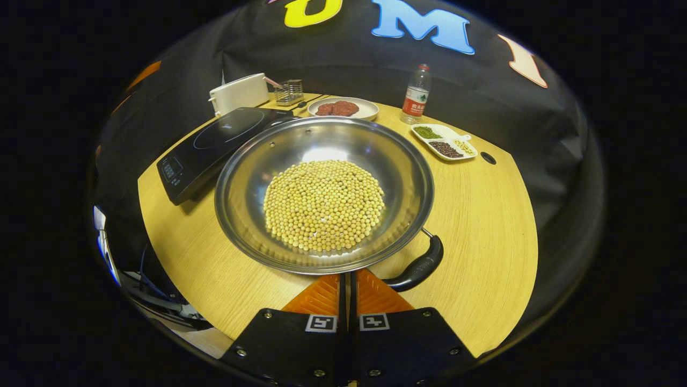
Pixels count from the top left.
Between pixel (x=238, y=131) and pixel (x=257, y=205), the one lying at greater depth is pixel (x=238, y=131).
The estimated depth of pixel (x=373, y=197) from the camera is 225 mm.
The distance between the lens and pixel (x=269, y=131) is 225 mm.
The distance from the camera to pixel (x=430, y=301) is 152 mm.
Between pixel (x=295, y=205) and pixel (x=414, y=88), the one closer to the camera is pixel (x=295, y=205).
